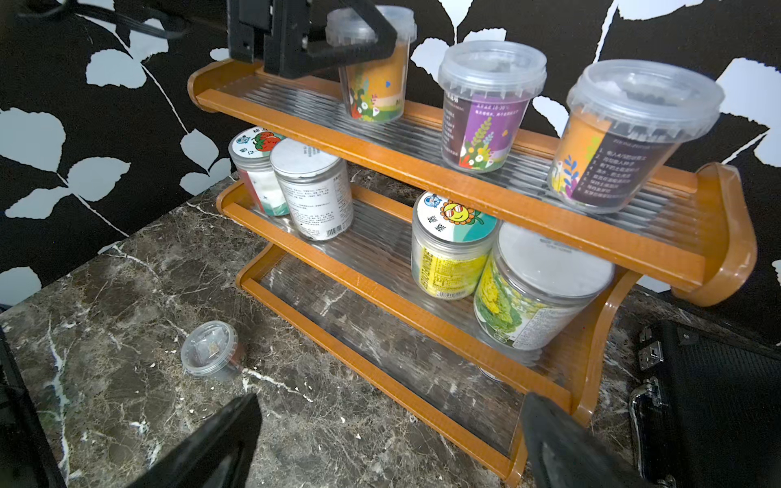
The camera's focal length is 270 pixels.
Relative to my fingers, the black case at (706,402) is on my right.
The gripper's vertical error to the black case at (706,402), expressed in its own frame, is 20.0 cm down.
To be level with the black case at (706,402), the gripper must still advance 15.0 cm.
